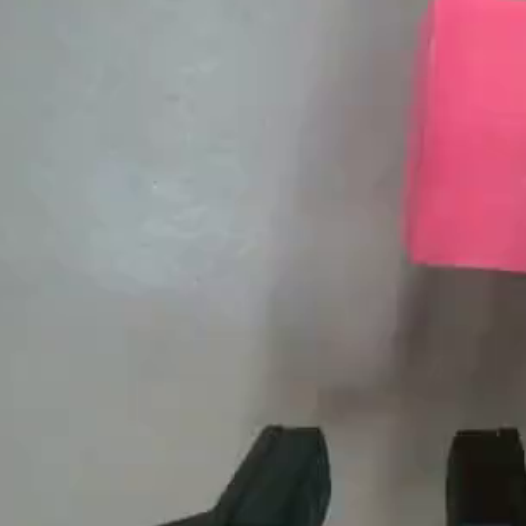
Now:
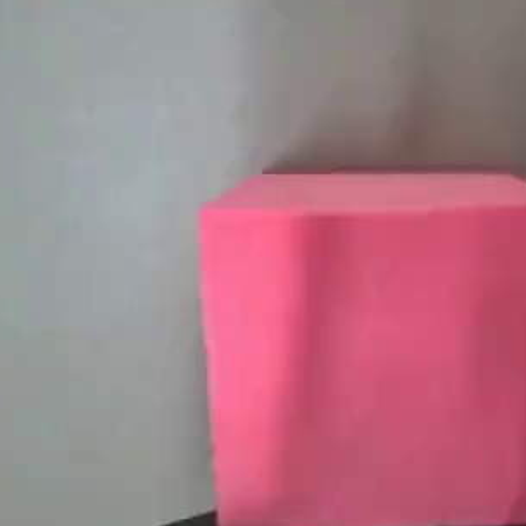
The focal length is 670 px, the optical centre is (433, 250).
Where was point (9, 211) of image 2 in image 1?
out of view
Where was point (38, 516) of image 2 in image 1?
out of view
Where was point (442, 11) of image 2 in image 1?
out of view
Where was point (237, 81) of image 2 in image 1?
out of view
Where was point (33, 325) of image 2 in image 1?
out of view
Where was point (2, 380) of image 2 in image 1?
out of view
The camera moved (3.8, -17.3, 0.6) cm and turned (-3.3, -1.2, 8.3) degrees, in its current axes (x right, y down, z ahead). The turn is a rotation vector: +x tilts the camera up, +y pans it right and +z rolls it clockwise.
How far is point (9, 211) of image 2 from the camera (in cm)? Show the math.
Same point in image 1: out of view, so can't triangulate
Depth by eye ≈ 15.7 cm
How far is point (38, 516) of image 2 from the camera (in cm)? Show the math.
Same point in image 1: out of view, so can't triangulate
Depth by eye ≈ 17.2 cm
